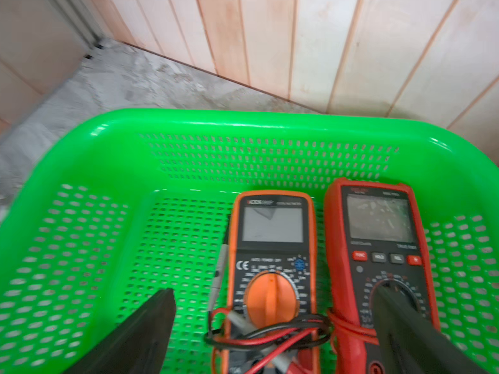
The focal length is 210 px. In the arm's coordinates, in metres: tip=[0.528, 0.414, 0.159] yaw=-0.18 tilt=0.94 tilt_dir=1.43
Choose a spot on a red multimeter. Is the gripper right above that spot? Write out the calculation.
Red multimeter: at (378, 230)
Where the gripper would land: (283, 301)
Offset right in the picture ≈ 0.082 m
Offset up in the picture ≈ 0.051 m
Picture right, in the arm's axes = (cos(yaw), sin(yaw)) = (cos(-0.18), sin(-0.18)) = (0.984, -0.179)
Picture up, in the arm's axes = (-sin(yaw), cos(yaw)) = (0.179, 0.984)
Move = offset right × picture right + offset up × picture up = 0.082 × (0.984, -0.179) + 0.051 × (0.179, 0.984) = (0.090, 0.036) m
New position = tip + move = (0.528, 0.414) + (0.090, 0.036) = (0.618, 0.450) m
Length of the move = √(0.090² + 0.036²) = 0.097 m
Lined up (within 0.02 m)? 0.097 ≥ 0.02, so no
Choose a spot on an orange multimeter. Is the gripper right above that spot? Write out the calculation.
Orange multimeter: at (273, 250)
Where the gripper would land: (283, 301)
Offset right in the picture ≈ -0.009 m
Offset up in the picture ≈ 0.037 m
Picture right, in the arm's axes = (cos(yaw), sin(yaw)) = (cos(-0.18), sin(-0.18)) = (0.984, -0.179)
Picture up, in the arm's axes = (-sin(yaw), cos(yaw)) = (0.179, 0.984)
Move = offset right × picture right + offset up × picture up = -0.009 × (0.984, -0.179) + 0.037 × (0.179, 0.984) = (-0.002, 0.038) m
New position = tip + move = (0.528, 0.414) + (-0.002, 0.038) = (0.526, 0.452) m
Length of the move = √((-0.002)² + 0.038²) = 0.038 m
Lined up (within 0.02 m)? 0.038 ≥ 0.02, so no
